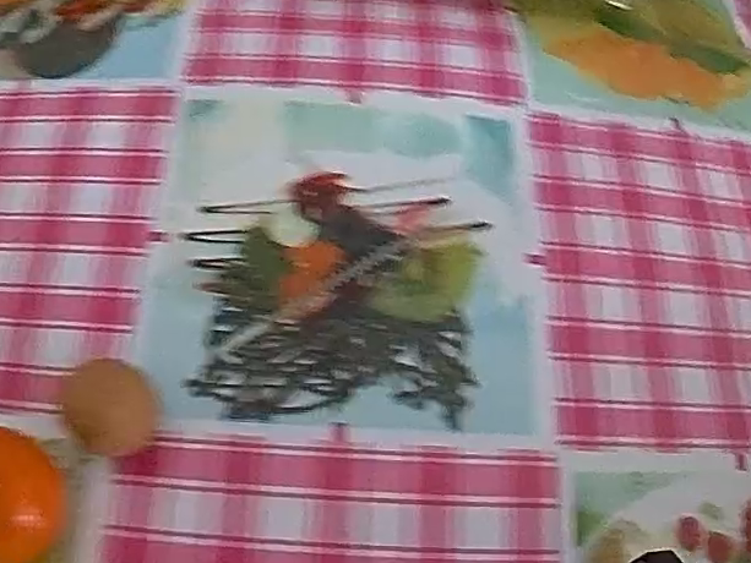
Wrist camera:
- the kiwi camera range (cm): 18.8
